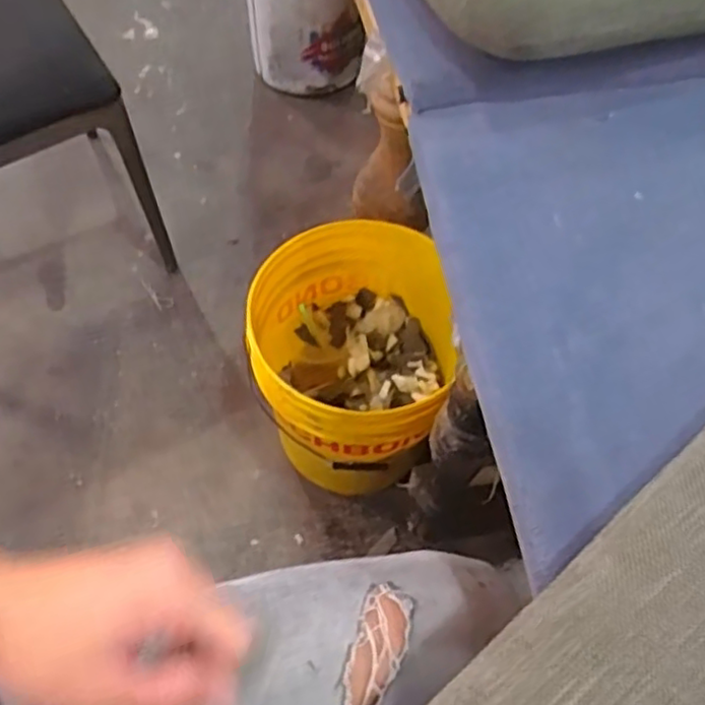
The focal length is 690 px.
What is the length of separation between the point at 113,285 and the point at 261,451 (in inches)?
18.46

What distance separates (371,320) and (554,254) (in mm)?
642

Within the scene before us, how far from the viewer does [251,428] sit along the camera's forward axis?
3.903 feet

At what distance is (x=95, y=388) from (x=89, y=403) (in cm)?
2.9

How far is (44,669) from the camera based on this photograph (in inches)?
11.89

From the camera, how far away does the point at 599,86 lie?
0.605 metres

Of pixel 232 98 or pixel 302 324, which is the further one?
pixel 232 98

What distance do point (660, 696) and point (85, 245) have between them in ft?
4.460

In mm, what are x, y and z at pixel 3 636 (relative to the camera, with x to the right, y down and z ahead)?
(-156, 127, 309)

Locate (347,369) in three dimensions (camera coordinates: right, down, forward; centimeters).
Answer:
(-0.7, 2.6, 107.5)

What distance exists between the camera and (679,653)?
304 millimetres

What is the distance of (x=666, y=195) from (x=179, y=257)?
3.528ft

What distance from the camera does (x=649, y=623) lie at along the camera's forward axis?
0.311 m

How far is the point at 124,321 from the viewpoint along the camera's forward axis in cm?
132.5

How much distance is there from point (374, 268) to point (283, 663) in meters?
0.753

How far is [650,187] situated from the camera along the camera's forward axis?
0.547m

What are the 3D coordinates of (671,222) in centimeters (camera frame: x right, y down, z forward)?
(24.6, -10.0, 53.1)

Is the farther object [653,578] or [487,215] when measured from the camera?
[487,215]

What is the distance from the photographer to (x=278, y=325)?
1.106 m

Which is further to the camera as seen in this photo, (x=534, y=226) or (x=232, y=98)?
(x=232, y=98)

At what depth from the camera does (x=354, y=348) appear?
1.088m

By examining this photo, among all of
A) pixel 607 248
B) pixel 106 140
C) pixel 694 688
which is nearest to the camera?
pixel 694 688

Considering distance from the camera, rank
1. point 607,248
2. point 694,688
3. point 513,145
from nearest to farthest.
point 694,688 < point 607,248 < point 513,145
